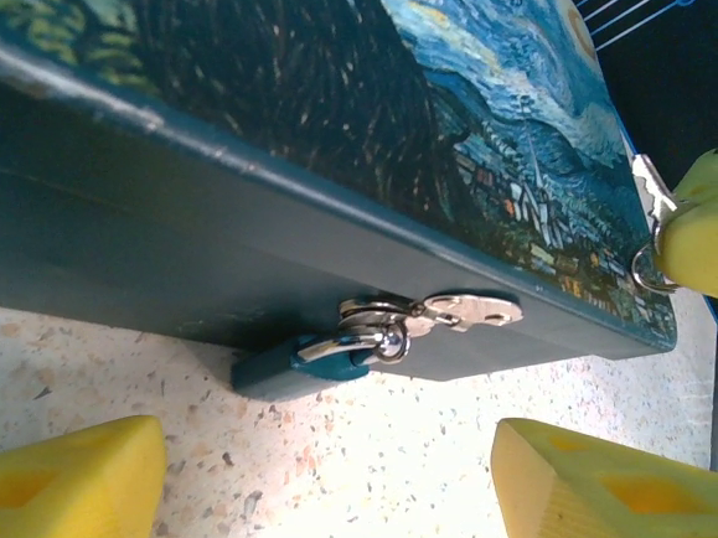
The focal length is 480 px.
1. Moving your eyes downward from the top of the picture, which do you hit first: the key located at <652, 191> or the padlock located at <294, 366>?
The key
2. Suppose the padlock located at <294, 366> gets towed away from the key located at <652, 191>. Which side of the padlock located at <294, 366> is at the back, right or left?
Right
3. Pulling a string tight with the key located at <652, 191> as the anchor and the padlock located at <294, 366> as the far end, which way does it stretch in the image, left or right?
Left
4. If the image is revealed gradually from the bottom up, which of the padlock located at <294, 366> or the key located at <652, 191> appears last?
The key
